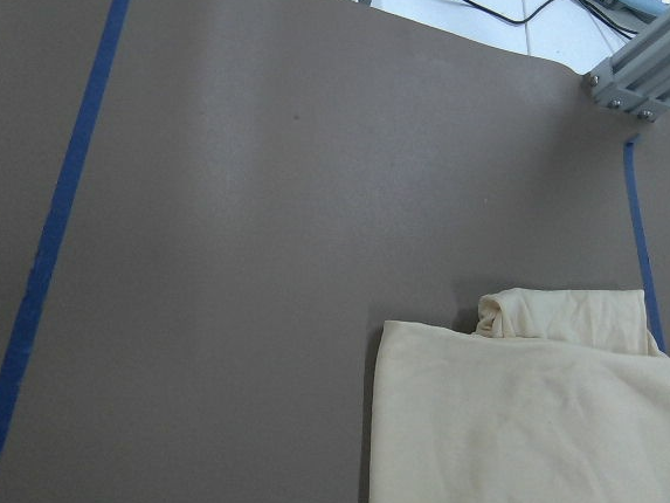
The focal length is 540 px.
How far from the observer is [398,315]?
1.074 feet

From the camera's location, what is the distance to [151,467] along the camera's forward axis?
0.824 ft

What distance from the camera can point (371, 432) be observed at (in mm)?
295

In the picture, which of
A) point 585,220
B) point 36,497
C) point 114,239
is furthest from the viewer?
point 585,220

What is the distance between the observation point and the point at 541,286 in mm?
374

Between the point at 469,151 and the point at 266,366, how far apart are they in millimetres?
216

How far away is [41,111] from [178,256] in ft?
0.362

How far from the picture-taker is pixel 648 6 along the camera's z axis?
70.1 centimetres

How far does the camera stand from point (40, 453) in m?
0.238

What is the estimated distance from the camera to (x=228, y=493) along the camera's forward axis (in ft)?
0.848

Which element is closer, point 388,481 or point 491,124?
point 388,481

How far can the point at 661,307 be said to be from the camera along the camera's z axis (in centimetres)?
40.6

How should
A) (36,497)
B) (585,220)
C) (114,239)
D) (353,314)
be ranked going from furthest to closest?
(585,220) > (353,314) > (114,239) > (36,497)

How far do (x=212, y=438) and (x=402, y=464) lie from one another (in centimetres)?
10.2

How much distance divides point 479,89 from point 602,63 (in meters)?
0.116

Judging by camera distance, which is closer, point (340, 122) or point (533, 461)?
point (533, 461)

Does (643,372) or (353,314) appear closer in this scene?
(353,314)

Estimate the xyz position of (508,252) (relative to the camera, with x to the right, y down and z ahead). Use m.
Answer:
(0.117, 0.000, 0.373)

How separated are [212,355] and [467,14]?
51.1 cm

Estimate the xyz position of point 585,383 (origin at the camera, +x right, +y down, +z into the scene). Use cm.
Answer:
(15.4, 8.1, 34.0)

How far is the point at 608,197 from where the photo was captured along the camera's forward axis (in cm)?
42.7

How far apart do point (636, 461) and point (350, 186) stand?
24.6 cm

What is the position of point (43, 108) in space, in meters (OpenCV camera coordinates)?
(-0.160, -0.079, 0.295)
